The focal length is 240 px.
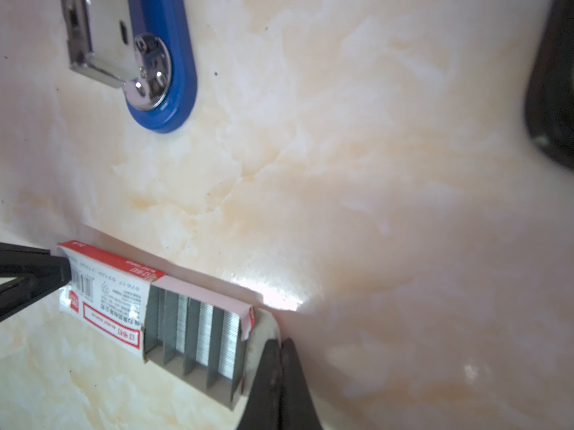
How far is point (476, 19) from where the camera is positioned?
69mm

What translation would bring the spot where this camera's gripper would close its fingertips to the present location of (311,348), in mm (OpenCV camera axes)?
(14, -2, 0)

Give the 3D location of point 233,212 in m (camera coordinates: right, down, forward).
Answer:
(-0.023, -0.001, 0.102)

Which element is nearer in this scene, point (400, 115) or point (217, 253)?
point (400, 115)

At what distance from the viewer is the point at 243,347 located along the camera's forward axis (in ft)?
0.332

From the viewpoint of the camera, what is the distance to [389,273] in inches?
3.24

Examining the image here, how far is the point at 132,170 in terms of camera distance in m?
0.121

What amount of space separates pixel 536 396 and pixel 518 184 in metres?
0.057

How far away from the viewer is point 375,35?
0.078 meters

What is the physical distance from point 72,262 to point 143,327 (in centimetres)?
6.0

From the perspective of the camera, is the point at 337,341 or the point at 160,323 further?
the point at 160,323

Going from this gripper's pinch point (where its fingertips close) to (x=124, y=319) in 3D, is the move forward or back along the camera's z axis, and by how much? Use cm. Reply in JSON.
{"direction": "forward", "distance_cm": 1.9}

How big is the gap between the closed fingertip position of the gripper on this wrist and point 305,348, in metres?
0.012

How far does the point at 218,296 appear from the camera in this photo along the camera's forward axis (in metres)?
0.103

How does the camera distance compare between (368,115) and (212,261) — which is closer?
(368,115)

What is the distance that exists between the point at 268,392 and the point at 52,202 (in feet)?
0.573

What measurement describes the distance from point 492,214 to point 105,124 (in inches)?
6.72

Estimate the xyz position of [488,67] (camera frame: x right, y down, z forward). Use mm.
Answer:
(56, -38, 69)

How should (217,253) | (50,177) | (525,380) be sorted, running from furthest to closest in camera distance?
(50,177), (217,253), (525,380)

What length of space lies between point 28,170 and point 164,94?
0.137 meters

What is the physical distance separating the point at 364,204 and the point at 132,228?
0.380 ft

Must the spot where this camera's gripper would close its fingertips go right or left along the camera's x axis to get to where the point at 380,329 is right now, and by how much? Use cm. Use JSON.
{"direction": "right", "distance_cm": 3.7}

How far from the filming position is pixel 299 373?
0.243 ft

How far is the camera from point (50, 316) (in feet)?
0.528

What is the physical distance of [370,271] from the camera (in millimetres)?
84

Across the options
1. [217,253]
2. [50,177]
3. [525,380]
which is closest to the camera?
[525,380]

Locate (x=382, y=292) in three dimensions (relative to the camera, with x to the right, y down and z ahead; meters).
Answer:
(0.033, 0.025, 0.084)
